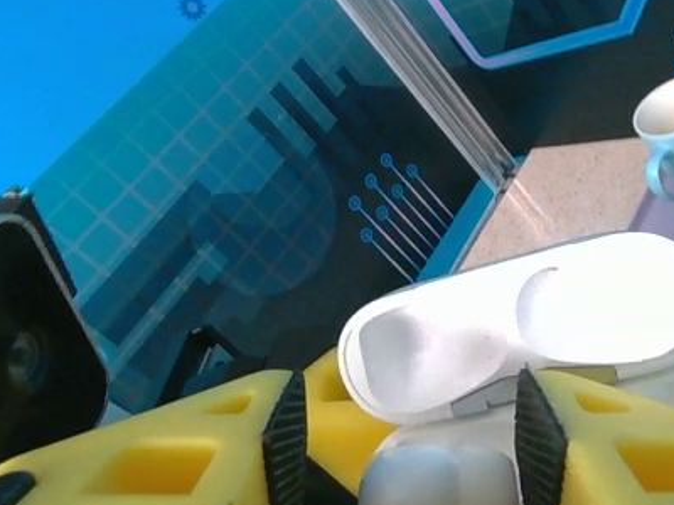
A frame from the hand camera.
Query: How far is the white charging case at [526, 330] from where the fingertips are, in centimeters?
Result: 2.3cm.
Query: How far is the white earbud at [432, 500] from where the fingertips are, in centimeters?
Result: 1.9cm.
